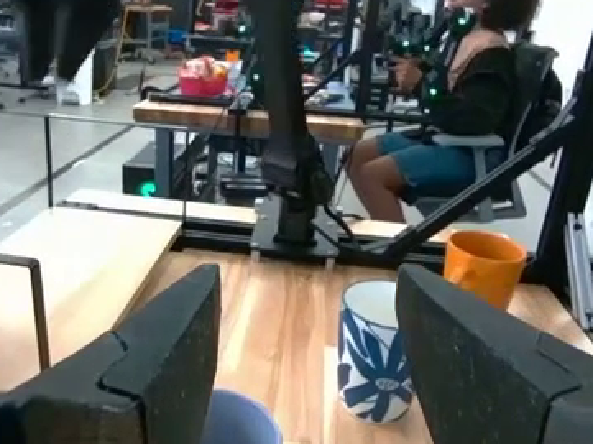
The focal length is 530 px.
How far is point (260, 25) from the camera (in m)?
0.632
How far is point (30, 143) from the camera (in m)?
4.373
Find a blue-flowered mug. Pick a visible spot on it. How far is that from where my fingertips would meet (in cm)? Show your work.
Where the fingertips would meet: at (317, 289), depth ≈ 11.0 cm
Blue-flowered mug: at (375, 390), depth ≈ 46.0 cm
Ahead = object depth - fingertip depth = 46.0 - 11.0 = 35.0 cm
Right of the fingertips ≈ 8.3 cm
Down from the fingertips ≈ 14.9 cm
Distance = √(ahead² + right² + down²) = √(35.0² + 8.3² + 14.9²) = 38.9 cm
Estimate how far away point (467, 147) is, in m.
1.879
